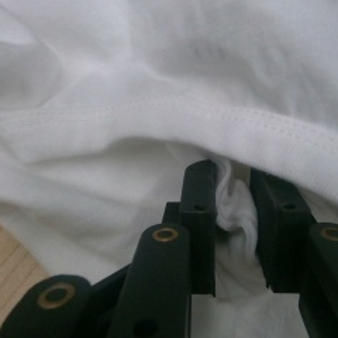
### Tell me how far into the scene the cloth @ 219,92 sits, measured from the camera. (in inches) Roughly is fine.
4 in

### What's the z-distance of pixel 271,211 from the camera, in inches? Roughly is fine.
3 in

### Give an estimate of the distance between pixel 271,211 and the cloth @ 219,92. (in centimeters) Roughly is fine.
4 cm

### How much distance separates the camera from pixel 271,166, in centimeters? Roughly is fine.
8 cm

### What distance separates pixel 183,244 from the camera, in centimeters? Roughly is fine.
7 cm

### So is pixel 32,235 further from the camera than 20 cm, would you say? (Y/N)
N

